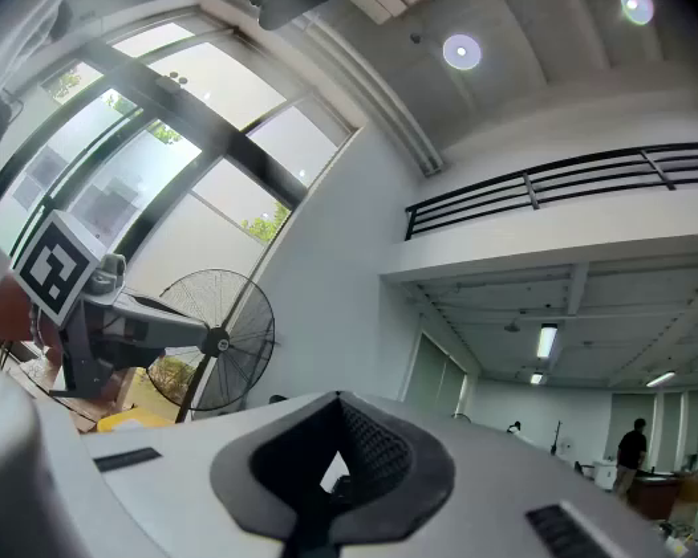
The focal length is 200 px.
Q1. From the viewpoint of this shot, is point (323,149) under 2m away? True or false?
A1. False

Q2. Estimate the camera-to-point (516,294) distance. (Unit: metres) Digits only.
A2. 2.05

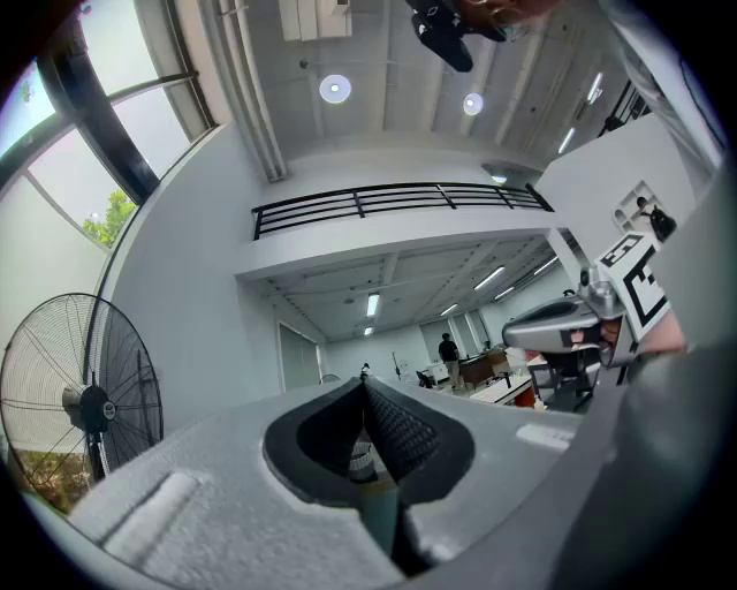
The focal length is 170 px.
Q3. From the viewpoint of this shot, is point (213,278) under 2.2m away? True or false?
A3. True

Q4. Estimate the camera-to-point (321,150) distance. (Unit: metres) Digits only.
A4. 2.92

